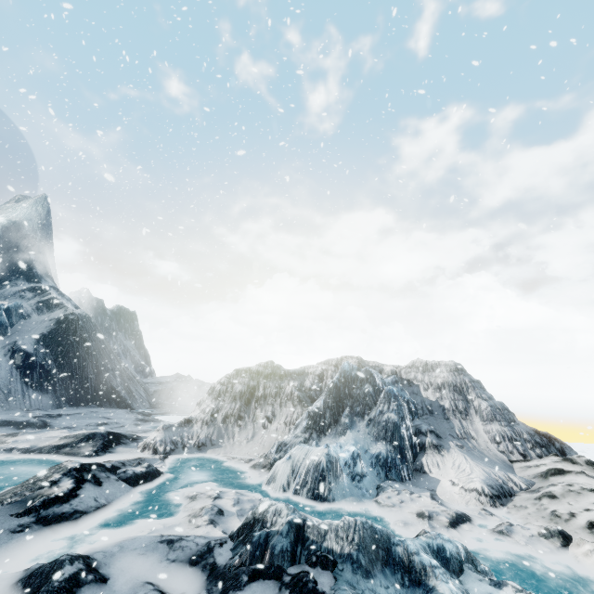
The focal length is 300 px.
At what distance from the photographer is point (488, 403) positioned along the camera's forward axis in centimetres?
1673

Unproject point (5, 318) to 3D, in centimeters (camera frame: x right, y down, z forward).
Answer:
(-2973, 222, 3025)

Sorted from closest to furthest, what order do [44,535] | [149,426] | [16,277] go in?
[44,535] < [149,426] < [16,277]

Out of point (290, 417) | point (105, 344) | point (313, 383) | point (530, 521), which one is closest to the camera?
point (530, 521)

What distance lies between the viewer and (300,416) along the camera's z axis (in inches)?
720

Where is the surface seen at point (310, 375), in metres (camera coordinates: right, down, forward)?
(0.99, 5.78, 21.91)

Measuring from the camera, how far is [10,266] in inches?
1636

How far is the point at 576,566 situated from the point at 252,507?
27.8ft

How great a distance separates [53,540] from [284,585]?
240 inches

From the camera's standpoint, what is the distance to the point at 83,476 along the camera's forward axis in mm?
9680

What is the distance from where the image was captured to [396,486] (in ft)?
38.0

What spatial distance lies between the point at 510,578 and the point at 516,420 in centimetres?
1187

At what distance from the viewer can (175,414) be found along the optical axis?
31.2m

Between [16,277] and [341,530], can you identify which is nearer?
[341,530]

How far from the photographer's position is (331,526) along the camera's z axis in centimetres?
621

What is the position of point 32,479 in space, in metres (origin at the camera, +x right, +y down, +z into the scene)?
(-8.43, 5.82, 9.48)

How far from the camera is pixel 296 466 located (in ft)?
38.0

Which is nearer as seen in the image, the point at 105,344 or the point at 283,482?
the point at 283,482

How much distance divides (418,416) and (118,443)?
639 inches

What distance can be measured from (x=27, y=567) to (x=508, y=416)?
19795 millimetres

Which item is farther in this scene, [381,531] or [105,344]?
[105,344]

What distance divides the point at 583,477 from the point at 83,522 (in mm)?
16609

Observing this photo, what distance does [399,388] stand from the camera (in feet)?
59.3
